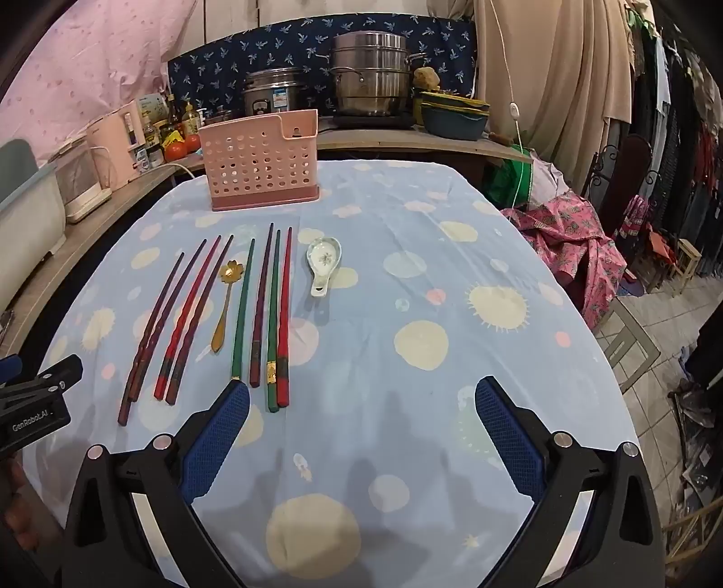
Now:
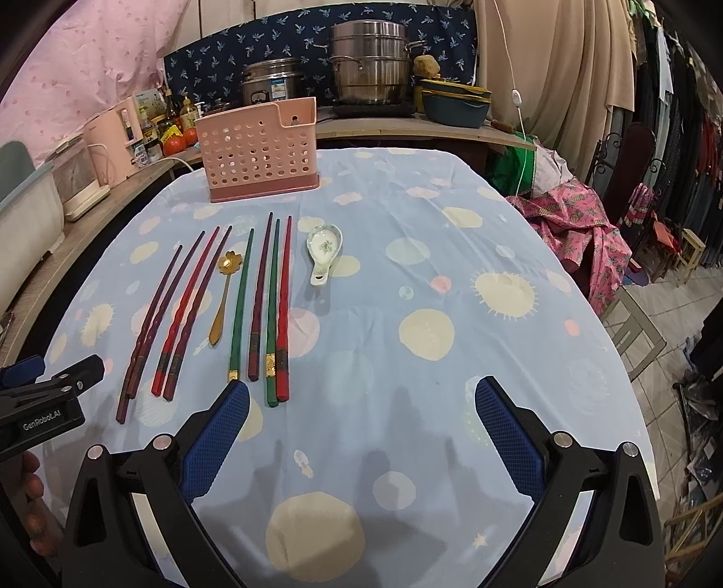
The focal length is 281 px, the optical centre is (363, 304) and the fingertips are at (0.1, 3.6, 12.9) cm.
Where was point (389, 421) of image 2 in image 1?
[384, 428]
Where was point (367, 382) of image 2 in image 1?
[362, 392]
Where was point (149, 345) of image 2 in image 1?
[152, 350]
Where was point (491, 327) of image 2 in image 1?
[484, 339]
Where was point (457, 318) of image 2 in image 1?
[452, 329]
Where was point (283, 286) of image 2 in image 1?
[283, 296]
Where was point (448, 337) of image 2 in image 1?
[443, 347]
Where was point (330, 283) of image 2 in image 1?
[330, 294]
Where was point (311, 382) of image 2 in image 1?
[309, 391]
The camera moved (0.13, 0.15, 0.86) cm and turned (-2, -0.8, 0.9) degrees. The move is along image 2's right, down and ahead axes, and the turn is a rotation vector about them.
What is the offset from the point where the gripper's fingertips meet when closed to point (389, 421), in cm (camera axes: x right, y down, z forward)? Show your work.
Same point in image 1: (384, 428)
Lens distortion: small
Corrected for the turn = (384, 428) rotated by (2, 0.8, -0.9) degrees = (389, 416)
Disparity in y = 416 − 421 = -5 px, too small to triangulate
Depth by eye ≈ 16.5 cm
Right of the camera ≈ 1.6 cm
Down from the camera ≈ 7.3 cm
From the fingertips = (right, down, depth) − fingertips = (1.6, 7.3, 16.5) − (0.1, 3.6, 12.9) = (1.5, 3.7, 3.6) cm
Would closing now pinch that exact spot? no
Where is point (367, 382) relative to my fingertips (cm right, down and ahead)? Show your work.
Same point in image 1: (362, 392)
Lens distortion: small
Corrected for the turn = (362, 392) rotated by (2, 0.8, -0.9) degrees = (367, 381)
Disparity in y = 381 − 382 = -1 px, too small to triangulate
Depth by eye ≈ 18.5 cm
Right of the camera ≈ 0.2 cm
Down from the camera ≈ 5.3 cm
From the fingertips = (right, down, depth) − fingertips = (0.2, 5.3, 18.5) − (0.1, 3.6, 12.9) = (0.1, 1.7, 5.6) cm
Would closing now pinch that exact spot? no
